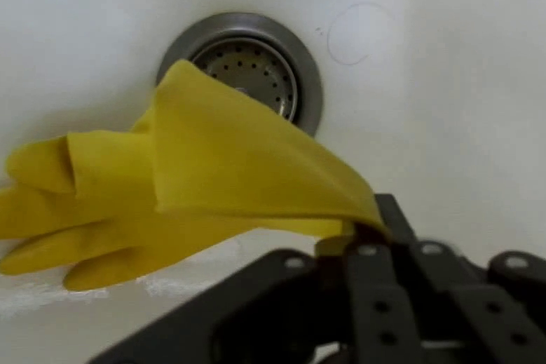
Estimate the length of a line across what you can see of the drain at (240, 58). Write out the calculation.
True size ≈ 10.2 cm
Edge pixels: (177, 36), (322, 87)
Apparent size = √((322 − 177)² + (87 − 36)²) = 154 px
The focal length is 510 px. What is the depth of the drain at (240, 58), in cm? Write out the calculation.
Distance from the camera = focal length × true size ÷ apparent size = 510 × 10.2 ÷ 154 = 33.8 cm
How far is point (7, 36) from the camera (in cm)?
31.5
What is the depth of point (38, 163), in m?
0.306
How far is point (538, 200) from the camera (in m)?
0.382
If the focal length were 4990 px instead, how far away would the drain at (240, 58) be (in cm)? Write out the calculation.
Distance from the camera = focal length × true size ÷ apparent size = 4990 × 10.2 ÷ 154 = 330.5 cm
